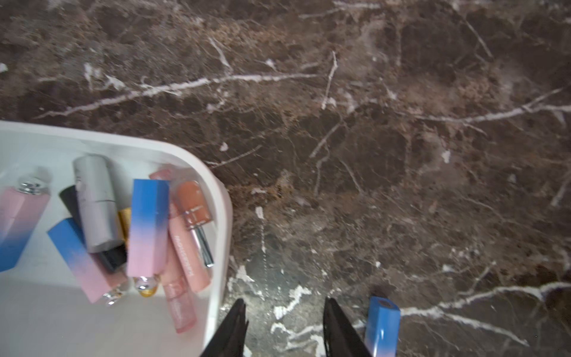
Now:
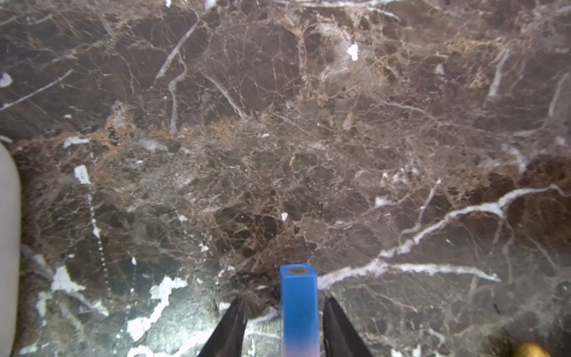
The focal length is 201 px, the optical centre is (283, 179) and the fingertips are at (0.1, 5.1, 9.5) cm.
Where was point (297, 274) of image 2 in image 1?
[386, 307]
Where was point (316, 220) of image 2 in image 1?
[398, 271]
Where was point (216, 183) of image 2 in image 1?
[337, 233]
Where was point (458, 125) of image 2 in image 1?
[518, 224]
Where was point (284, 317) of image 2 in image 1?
[370, 331]
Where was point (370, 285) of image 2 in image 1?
[428, 323]
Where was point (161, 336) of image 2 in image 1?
[292, 321]
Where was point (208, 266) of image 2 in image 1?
[325, 285]
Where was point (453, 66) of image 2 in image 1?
[524, 177]
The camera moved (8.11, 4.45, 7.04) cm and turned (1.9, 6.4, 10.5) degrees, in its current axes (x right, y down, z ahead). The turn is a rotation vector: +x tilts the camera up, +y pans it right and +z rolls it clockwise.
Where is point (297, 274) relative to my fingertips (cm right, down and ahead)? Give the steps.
In image 1: (386, 307)
Lens distortion: small
With the camera's turn undone = (386, 307) rotated by (-1.9, -6.4, -10.5) degrees = (382, 291)
Disparity in x = 382 − 297 = 85 px
Pixels from centre = 382 − 283 = 99 px
Depth = (focal length × move right − pixels from centre × move ahead) / disparity = (201 × 8.11 − 99 × 7.04) / 85 = (1630.11 − 696.96) / 85 = 933.15 / 85 = 11.0 cm
Right of the camera ≈ 0.8 cm
Down from the camera ≈ 4.9 cm
From the fingertips = (right, down, depth) − fingertips = (0.8, 4.9, 11.0) − (0.1, 5.1, 9.5) = (0.7, -0.2, 1.5) cm
Between the fingers? maybe
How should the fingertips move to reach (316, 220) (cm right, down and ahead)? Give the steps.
In image 1: (398, 271)
Lens distortion: small
With the camera's turn undone = (398, 271) rotated by (-1.9, -6.4, -10.5) degrees = (386, 254)
Disparity in x = 386 − 316 = 70 px
Pixels from centre = 386 − 283 = 103 px
Depth = (focal length × move right − pixels from centre × move ahead) / disparity = (201 × 8.11 − 103 × 7.04) / 70 = (1630.11 − 725.12) / 70 = 904.99 / 70 = 12.9 cm
Right of the camera = (x − centre x) × depth / focal length = (316 − 283) × 12.9 / 201 = 2.1 cm
Down from the camera = (y − centre y) × depth / focal length = (220 − 179) × 12.9 / 201 = 2.6 cm
From the fingertips = (right, down, depth) − fingertips = (2.1, 2.6, 12.9) − (0.1, 5.1, 9.5) = (2.0, -2.5, 3.4) cm
Between the fingers? no
